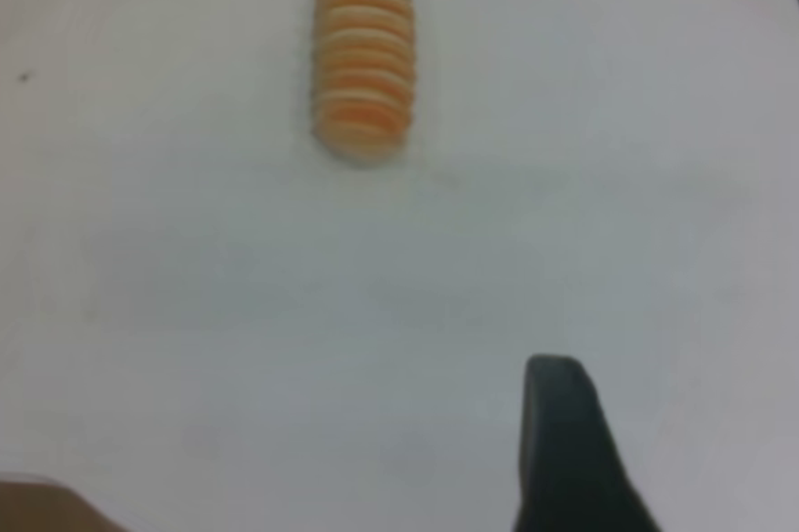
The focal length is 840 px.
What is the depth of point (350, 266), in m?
0.471
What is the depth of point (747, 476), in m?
0.420
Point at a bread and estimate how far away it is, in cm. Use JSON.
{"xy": [364, 58], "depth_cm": 49.1}
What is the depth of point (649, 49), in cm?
55.7
